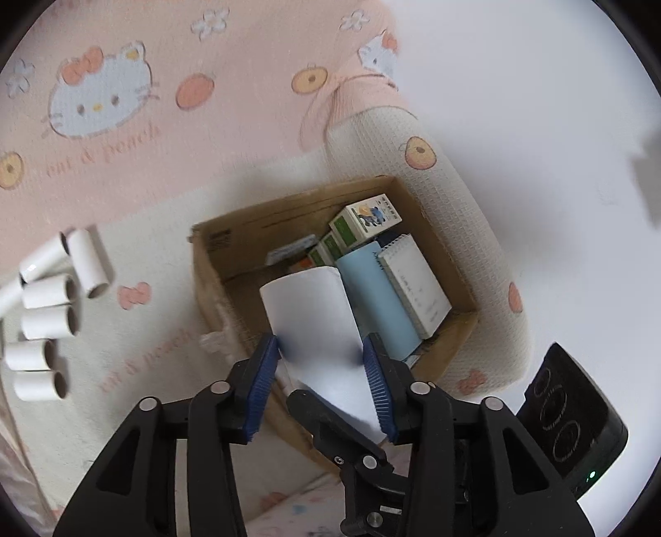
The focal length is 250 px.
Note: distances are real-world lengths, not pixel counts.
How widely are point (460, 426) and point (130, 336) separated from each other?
375 mm

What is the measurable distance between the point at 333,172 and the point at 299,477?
495 mm

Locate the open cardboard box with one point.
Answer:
(214, 298)

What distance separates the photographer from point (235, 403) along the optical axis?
73 millimetres

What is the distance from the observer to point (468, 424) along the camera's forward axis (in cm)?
6.3

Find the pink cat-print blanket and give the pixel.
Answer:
(231, 136)

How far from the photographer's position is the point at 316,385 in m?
0.117

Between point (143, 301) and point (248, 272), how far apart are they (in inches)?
6.48

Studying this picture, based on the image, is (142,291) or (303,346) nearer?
(303,346)

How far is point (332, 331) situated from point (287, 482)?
328 mm

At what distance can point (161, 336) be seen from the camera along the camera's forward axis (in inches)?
11.18

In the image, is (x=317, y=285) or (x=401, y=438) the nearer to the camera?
(x=401, y=438)

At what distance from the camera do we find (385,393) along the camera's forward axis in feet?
0.271

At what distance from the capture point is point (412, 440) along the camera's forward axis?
66 millimetres

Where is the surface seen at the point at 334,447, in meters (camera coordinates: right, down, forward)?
(0.003, 0.079, 0.097)

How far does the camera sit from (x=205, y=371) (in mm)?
290

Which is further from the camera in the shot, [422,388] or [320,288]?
[320,288]

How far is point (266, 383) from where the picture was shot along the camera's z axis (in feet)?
0.312

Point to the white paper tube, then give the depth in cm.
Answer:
(309, 314), 12.0 cm

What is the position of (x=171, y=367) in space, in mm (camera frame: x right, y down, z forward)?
(-206, 121, 274)

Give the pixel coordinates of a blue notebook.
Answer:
[376,298]
